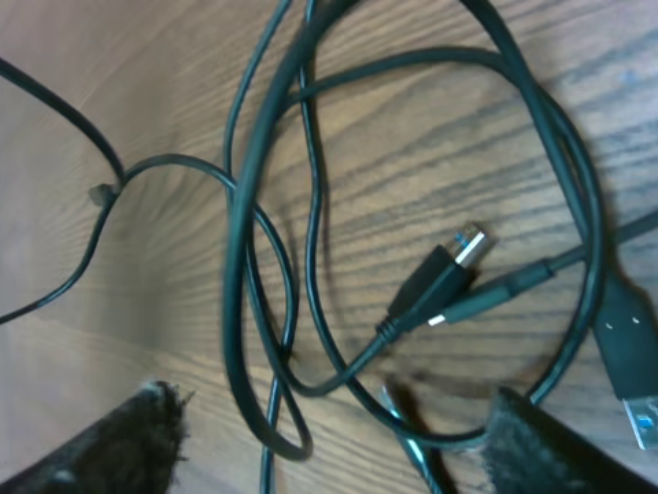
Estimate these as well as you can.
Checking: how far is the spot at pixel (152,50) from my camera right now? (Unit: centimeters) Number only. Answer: 29.9
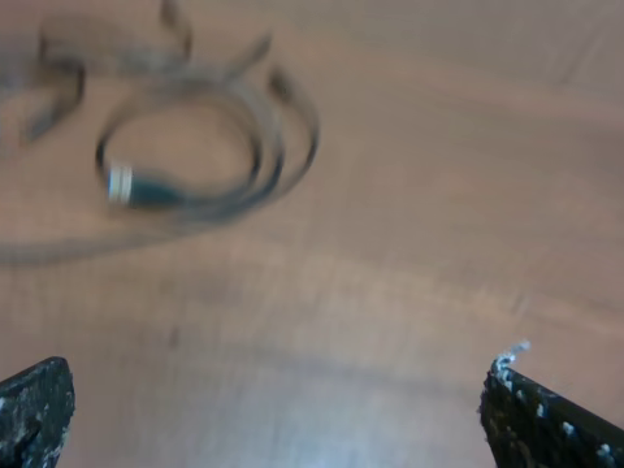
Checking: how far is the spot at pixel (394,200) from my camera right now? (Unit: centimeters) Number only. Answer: 32.1
